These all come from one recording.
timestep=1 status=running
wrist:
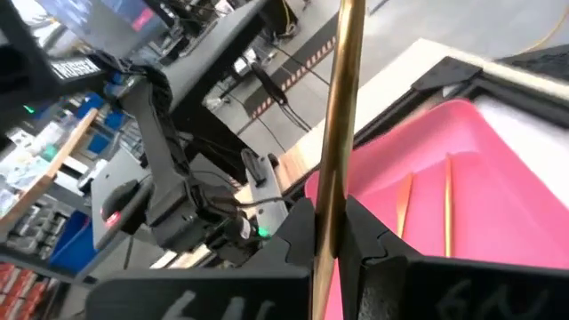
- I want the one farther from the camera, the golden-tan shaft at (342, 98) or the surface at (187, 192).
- The surface at (187, 192), by depth.
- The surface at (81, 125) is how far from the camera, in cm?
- Estimated at 229.2 cm.
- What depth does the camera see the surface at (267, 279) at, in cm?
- Somewhere near 3.5 cm.
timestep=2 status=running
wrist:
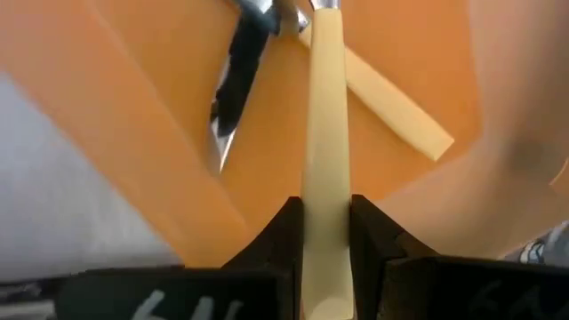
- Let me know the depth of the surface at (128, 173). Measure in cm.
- Its depth is about 15.3 cm.
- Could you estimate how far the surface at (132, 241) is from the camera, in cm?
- 17.0 cm, roughly.
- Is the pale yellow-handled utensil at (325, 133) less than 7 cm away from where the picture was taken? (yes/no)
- no
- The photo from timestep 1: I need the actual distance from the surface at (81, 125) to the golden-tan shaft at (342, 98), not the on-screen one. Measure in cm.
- Around 278.5 cm, point to point.
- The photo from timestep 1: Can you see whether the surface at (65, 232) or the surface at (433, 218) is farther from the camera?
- The farther one is the surface at (65, 232).
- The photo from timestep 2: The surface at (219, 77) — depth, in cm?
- Around 14.4 cm.
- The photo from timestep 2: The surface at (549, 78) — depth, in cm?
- The camera is 19.7 cm from the surface at (549, 78).
